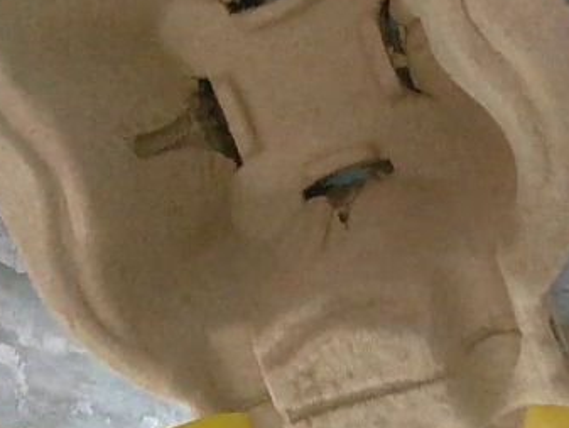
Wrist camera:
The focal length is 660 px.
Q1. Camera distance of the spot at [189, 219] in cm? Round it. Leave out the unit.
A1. 14

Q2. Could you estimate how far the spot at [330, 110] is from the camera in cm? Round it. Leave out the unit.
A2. 15

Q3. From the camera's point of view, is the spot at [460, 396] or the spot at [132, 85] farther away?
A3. spot at [132, 85]

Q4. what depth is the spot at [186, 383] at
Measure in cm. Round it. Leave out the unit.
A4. 13

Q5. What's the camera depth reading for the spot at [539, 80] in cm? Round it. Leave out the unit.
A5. 9

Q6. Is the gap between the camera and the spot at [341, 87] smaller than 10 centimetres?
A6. No.

